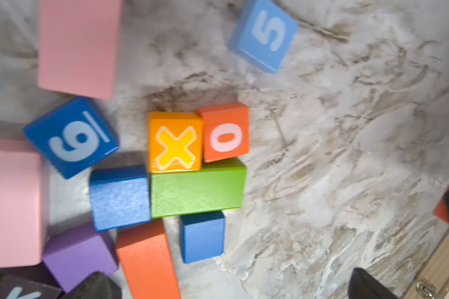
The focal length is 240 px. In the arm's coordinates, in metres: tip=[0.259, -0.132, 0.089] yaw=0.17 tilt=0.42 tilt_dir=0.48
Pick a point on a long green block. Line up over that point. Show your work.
Long green block: at (209, 189)
Where the gripper would land: (188, 201)
Error right in the picture ≈ 0.013 m
Error up in the picture ≈ 0.005 m
Picture right, in the arm's axes = (cos(yaw), sin(yaw)) = (cos(0.17), sin(0.17)) = (0.986, 0.169)
Picture up, in the arm's axes = (-sin(yaw), cos(yaw)) = (-0.169, 0.986)
Move = error right * picture right + error up * picture up = 0.013 * (0.986, 0.169) + 0.005 * (-0.169, 0.986) = (0.012, 0.007) m
New position = tip + move = (0.259, -0.132) + (0.012, 0.007) = (0.271, -0.125) m
Distance to move = sqrt(0.012^2 + 0.007^2) = 0.014 m
Already lined up (within 0.02 m)? 0.014 < 0.02, so yes
